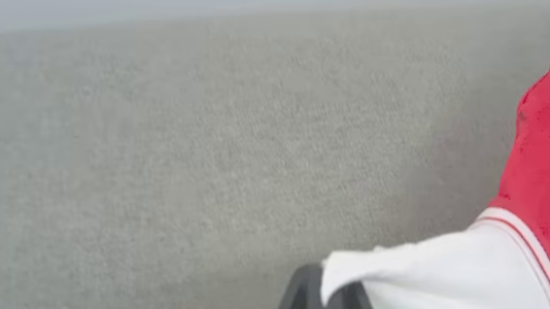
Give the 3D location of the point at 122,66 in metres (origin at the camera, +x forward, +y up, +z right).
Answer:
(0.386, 0.063, -0.110)

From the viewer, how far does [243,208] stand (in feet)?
1.005

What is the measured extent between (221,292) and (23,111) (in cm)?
19.2

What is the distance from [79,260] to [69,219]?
1.10 inches

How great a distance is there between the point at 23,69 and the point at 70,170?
0.347 ft

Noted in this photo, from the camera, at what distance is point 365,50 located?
398mm

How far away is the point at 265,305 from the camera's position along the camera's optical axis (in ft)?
0.893

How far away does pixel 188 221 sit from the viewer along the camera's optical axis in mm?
302

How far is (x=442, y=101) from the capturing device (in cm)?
36.1

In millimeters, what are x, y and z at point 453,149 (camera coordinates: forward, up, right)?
(331, 3, 120)

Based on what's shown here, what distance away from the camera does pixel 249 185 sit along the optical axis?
0.316 m

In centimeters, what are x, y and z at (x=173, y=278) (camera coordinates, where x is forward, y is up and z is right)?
(28.2, -6.9, -5.6)

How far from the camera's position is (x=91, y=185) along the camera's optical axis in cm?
32.0

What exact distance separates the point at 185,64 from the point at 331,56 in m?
0.109

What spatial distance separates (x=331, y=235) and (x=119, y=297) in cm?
12.1

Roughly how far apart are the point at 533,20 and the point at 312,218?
11.51 inches

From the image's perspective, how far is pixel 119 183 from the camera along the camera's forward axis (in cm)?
32.0

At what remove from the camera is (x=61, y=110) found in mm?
359
